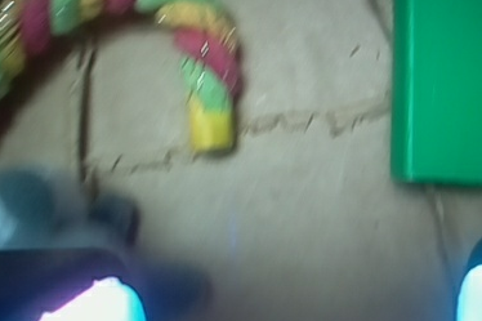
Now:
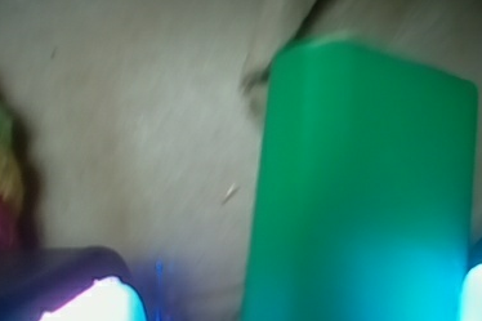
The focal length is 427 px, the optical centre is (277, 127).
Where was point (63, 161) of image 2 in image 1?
[253, 36]
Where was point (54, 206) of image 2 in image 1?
[251, 62]
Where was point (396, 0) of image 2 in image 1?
out of view
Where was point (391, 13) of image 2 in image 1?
out of view
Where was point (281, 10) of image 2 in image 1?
out of view
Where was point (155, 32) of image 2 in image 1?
out of view
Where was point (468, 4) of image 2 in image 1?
out of view
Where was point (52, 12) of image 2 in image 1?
out of view
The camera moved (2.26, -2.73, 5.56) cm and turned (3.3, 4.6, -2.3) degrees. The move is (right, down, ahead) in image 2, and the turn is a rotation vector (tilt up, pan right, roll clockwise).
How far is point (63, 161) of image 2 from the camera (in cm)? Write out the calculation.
In image 1: (253, 36)
Lens distortion: small
Without the rotation = (253, 36) rotated by (-3.3, -4.6, 2.3) degrees = (222, 59)
Disparity in x = 222 - 63 = 159 px
Pixels from centre = 222 - 277 = -55 px
Depth = (focal length * move right - pixels from centre * move ahead) / disparity = (427 * 2.26 - (-55) * 5.56) / 159 = (965.02 - (-305.8)) / 159 = 1270.82 / 159 = 8.0 cm
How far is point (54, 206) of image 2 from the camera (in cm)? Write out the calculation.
In image 1: (251, 62)
Lens distortion: too large to triangulate
Estimated depth ~ 7.6 cm
